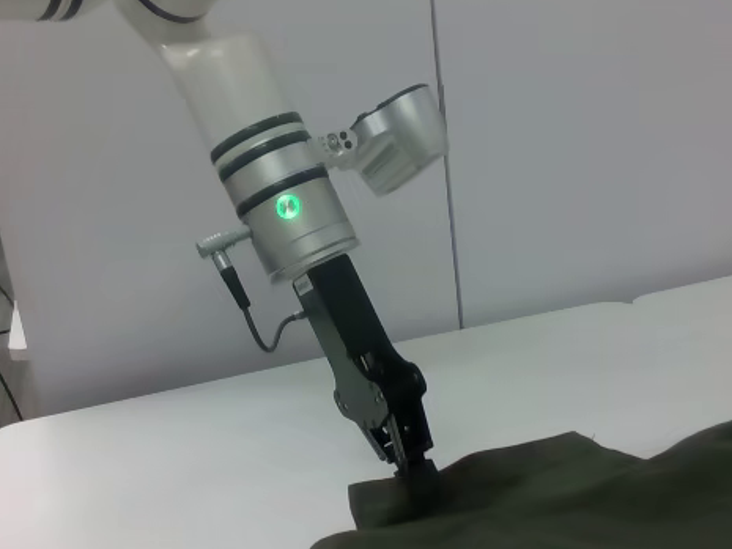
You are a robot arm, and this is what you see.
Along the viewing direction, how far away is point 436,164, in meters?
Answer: Roughly 0.895 meters.
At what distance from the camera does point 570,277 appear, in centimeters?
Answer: Somewhere near 95.8 centimeters.
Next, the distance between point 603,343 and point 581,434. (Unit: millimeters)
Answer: Roughly 186 millimeters.
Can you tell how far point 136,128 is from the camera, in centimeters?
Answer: Approximately 82.2 centimeters.
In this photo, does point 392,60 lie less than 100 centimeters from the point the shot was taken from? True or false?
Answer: true
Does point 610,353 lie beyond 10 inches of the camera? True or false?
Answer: true
